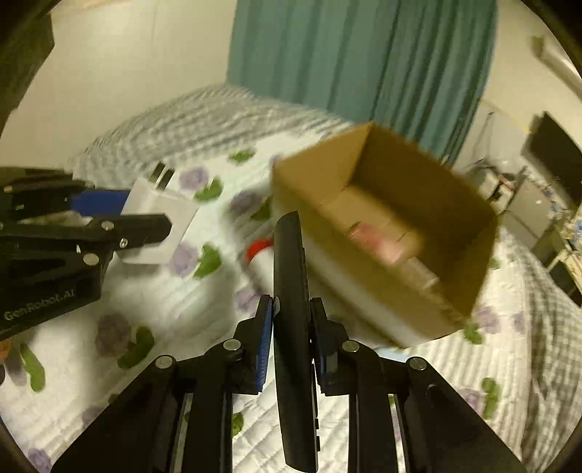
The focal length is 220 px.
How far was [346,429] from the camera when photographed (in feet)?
0.471

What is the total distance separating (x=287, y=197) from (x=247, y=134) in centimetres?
24.2

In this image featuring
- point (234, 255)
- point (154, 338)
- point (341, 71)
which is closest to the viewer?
point (154, 338)

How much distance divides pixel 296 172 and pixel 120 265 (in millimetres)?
216

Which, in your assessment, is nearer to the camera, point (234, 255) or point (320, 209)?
point (320, 209)

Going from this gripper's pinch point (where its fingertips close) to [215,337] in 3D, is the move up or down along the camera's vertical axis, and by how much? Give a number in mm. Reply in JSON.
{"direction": "down", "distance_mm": 50}

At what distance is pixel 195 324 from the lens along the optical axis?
190 mm

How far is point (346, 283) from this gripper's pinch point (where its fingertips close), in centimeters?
8.9

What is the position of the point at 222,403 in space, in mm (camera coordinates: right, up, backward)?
(-19, -43, -48)

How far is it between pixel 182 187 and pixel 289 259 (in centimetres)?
20.8

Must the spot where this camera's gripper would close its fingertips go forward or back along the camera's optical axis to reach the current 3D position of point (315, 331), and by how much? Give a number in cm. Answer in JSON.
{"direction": "back", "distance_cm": 4.5}

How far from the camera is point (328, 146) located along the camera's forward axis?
0.240 metres

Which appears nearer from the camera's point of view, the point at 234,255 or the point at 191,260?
the point at 191,260

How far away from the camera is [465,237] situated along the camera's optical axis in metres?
0.252

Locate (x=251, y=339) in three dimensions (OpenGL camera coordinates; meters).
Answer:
(-0.015, -0.036, -0.078)

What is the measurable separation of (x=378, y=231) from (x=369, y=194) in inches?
3.03

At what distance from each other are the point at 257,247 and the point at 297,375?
17.0cm

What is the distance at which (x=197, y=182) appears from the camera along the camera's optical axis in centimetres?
27.0

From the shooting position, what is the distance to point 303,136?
1.385ft

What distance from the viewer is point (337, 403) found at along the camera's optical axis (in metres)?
0.159

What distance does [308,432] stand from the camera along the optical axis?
6.1cm

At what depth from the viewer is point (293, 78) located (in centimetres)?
104.7

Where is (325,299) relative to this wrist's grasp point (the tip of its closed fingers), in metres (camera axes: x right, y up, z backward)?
(0.037, -0.025, -0.114)

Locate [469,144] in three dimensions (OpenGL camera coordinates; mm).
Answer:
(1553, 867, -1341)

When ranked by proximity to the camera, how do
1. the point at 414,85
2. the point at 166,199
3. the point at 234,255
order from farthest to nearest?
1. the point at 414,85
2. the point at 234,255
3. the point at 166,199

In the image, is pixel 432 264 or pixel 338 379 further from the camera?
pixel 432 264
